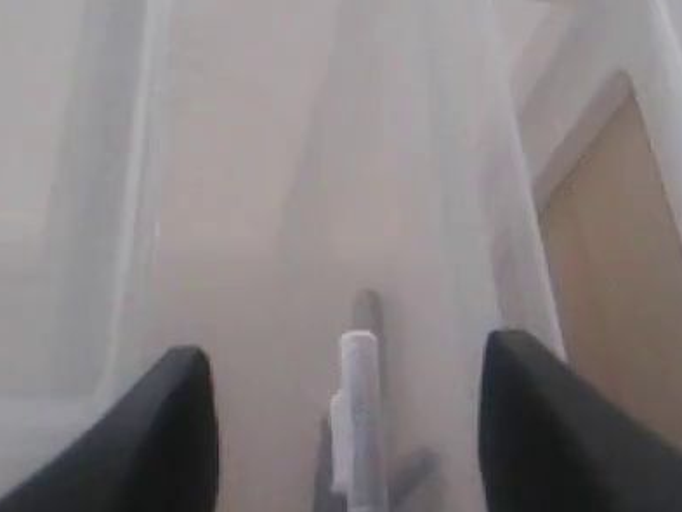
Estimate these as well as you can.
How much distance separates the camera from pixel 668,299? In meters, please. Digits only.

0.233

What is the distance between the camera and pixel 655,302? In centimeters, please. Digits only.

23.9

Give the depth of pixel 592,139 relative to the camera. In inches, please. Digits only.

10.9

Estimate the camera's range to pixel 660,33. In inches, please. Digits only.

9.7

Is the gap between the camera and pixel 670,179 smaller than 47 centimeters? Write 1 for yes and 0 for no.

1

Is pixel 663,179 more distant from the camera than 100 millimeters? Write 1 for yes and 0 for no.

1

